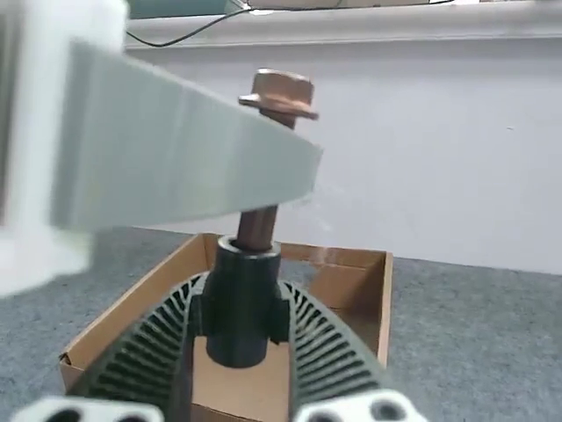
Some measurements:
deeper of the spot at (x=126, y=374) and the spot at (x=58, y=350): the spot at (x=58, y=350)
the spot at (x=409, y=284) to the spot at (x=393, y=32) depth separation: 7.7 cm
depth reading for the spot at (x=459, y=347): 35.2 cm
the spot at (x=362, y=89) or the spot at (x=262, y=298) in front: the spot at (x=262, y=298)
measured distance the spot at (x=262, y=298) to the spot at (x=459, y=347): 30.3 cm
